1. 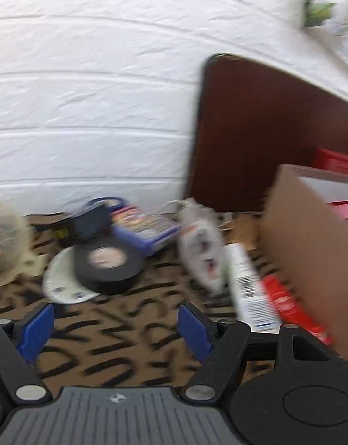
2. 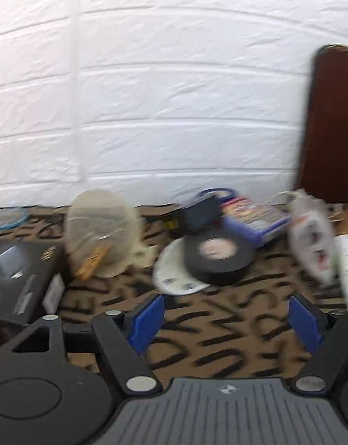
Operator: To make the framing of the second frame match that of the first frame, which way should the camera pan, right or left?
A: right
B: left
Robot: A
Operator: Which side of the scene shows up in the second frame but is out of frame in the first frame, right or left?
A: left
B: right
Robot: A
